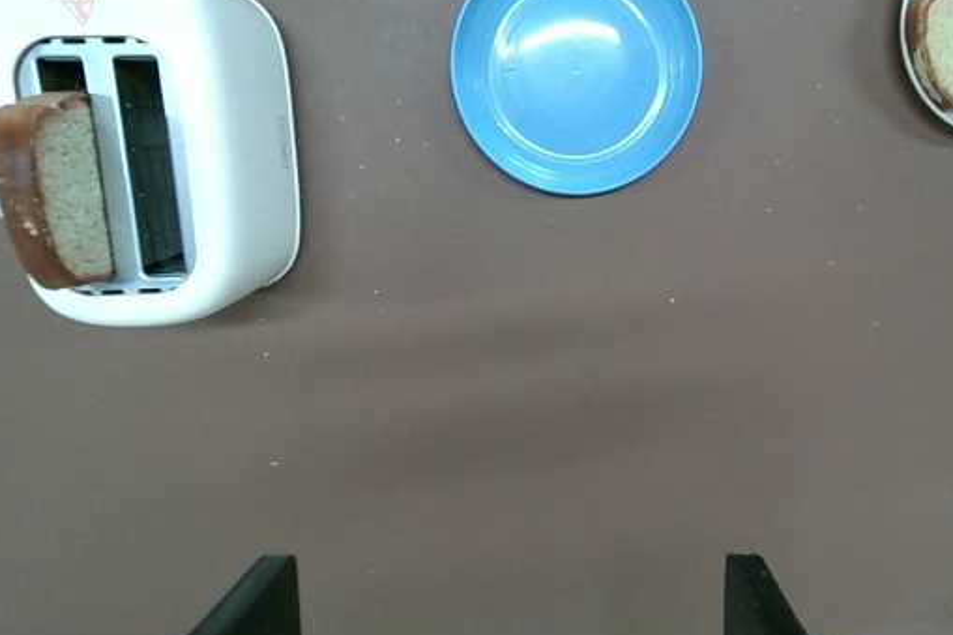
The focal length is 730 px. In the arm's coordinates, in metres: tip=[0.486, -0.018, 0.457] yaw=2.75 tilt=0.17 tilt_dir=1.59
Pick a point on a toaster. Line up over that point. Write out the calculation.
Toaster: pixel (176, 59)
Where the gripper would land: (510, 238)
Error right in the image ≈ -0.188 m
Error up in the image ≈ 0.138 m
Image right, in the arm's axes = (cos(yaw), sin(yaw)) = (cos(2.75), sin(2.75)) = (-0.924, 0.382)
Image up, in the arm's axes = (-sin(yaw), cos(yaw)) = (-0.382, -0.924)
Move = error right × image right + error up × image up = -0.188 × (-0.924, 0.382) + 0.138 × (-0.382, -0.924) = (0.121, -0.199) m
New position = tip + move = (0.486, -0.018) + (0.121, -0.199) = (0.607, -0.217) m
Distance to move = √(0.121² + (-0.199)²) = 0.233 m
Lined up before the move (within 0.02 m)? 0.233 ≥ 0.02, so no
